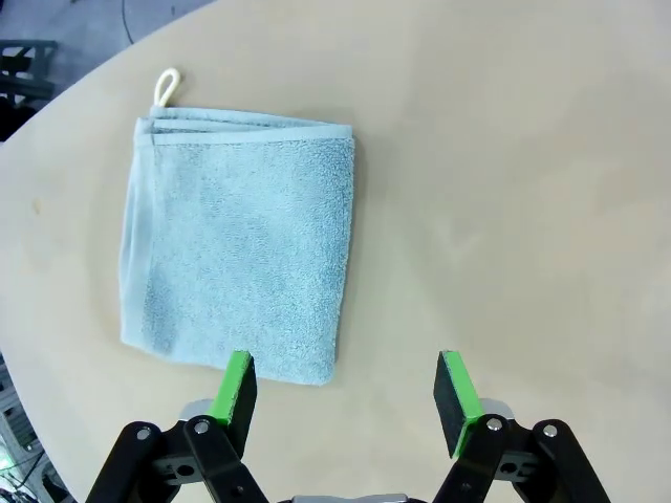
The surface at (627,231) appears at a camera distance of 19 centimeters.
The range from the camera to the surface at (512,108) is 20 centimeters.
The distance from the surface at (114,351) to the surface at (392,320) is 28 centimeters.
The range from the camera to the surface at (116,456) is 8 centimeters.
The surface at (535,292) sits 22 centimeters from the camera.
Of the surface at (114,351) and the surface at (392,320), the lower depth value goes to the surface at (392,320).
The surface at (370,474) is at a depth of 28 centimeters.
